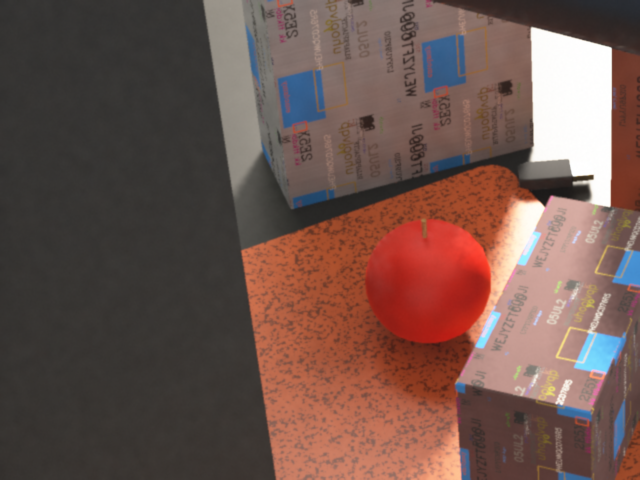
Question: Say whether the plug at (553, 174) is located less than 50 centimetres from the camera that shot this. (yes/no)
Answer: no

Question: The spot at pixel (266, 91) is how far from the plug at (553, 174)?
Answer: roughly 16.3 centimetres

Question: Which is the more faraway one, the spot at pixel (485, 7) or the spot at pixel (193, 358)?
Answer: The spot at pixel (193, 358), it's more distant.

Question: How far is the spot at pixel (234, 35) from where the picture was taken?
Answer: That's 119.7 centimetres.

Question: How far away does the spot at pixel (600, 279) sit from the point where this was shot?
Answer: The depth is 86.3 centimetres.

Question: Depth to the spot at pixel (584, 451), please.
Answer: It's roughly 81.5 centimetres from the lens.

